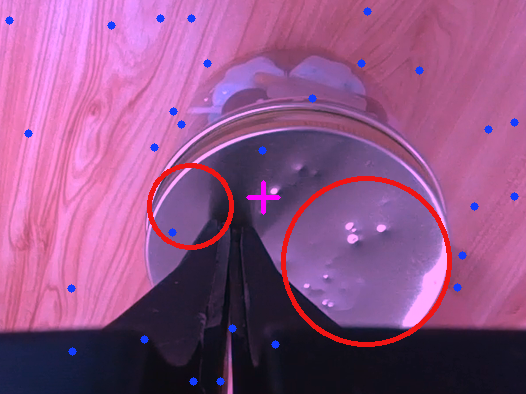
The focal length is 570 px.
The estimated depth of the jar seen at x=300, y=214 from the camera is 0.148 metres.
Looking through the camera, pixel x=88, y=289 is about 0.252 metres away.
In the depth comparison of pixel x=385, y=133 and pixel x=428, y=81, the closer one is pixel x=385, y=133.
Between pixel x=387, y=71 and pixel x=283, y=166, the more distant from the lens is pixel x=387, y=71.
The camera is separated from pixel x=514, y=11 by 0.186 metres.
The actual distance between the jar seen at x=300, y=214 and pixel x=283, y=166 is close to 0.014 metres.
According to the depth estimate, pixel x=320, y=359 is 0.034 metres from the camera.
